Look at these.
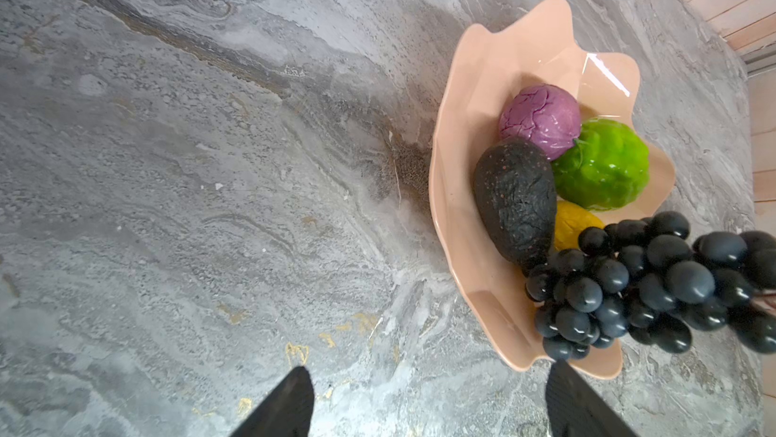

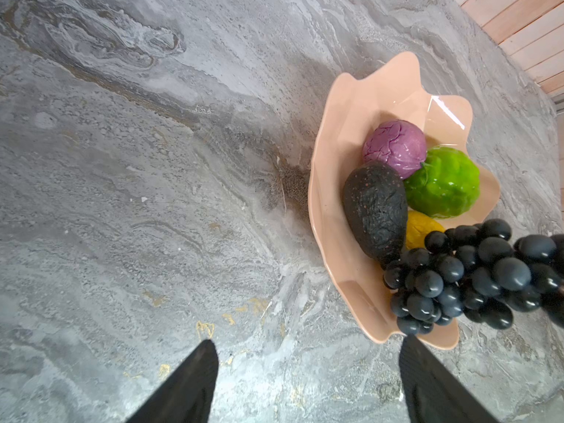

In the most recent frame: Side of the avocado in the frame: right.
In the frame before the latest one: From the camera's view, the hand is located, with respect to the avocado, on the left.
